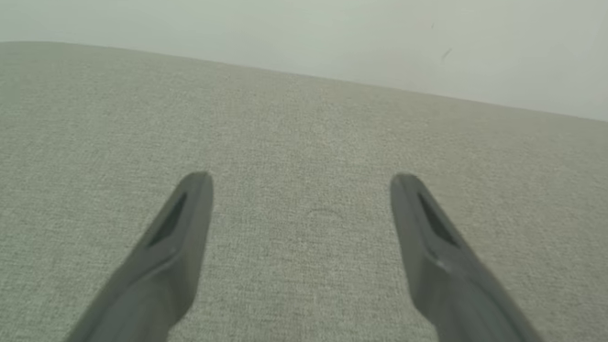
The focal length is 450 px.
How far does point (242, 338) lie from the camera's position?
0.20 metres

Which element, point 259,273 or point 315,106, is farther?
point 315,106

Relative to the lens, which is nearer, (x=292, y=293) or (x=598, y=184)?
(x=292, y=293)

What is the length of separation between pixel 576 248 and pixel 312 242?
6.77 inches

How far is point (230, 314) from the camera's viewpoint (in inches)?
8.15

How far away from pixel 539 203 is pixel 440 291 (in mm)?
275

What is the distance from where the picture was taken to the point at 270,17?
61.1 cm

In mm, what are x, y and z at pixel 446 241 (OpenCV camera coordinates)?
(28, 14, 86)

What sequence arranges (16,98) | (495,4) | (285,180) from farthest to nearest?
1. (495,4)
2. (16,98)
3. (285,180)

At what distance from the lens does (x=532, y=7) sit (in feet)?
2.04

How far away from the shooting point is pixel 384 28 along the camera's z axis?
627mm

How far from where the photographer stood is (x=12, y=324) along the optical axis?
0.19 m

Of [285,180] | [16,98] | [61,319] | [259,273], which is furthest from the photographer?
[16,98]

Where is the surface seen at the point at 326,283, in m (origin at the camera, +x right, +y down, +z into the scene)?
(0.012, 0.058, 0.228)

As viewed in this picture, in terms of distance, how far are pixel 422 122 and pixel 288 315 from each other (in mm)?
246

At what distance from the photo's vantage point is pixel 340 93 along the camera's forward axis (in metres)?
0.43

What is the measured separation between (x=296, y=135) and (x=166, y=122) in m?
0.10

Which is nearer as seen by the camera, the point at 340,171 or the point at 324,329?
the point at 324,329

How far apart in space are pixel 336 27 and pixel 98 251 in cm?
49.3

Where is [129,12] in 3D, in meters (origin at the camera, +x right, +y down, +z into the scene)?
(-0.237, -0.219, 0.596)

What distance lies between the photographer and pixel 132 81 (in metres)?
0.38

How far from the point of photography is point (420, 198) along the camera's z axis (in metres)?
0.10

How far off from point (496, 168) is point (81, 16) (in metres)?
0.56
